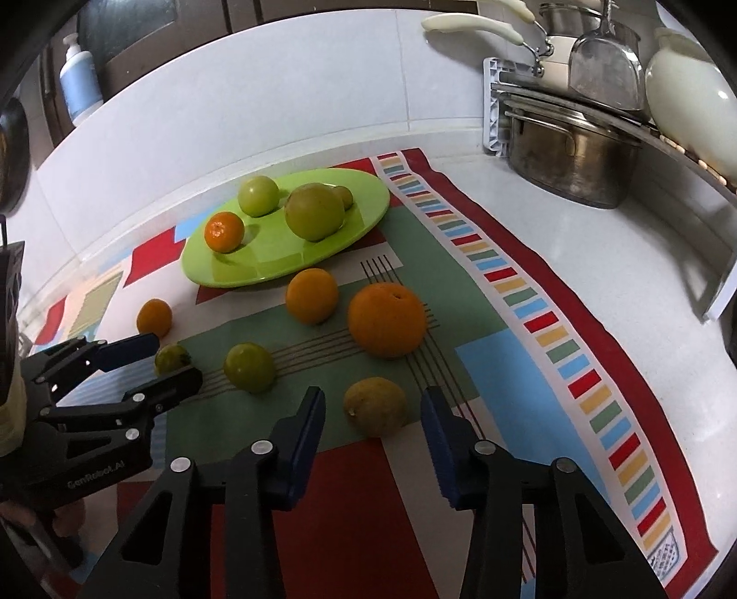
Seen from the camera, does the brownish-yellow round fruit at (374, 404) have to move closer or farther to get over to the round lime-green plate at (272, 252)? Farther
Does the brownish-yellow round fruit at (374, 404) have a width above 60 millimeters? Nope
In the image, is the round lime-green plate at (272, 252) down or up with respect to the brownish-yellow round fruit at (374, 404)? Up
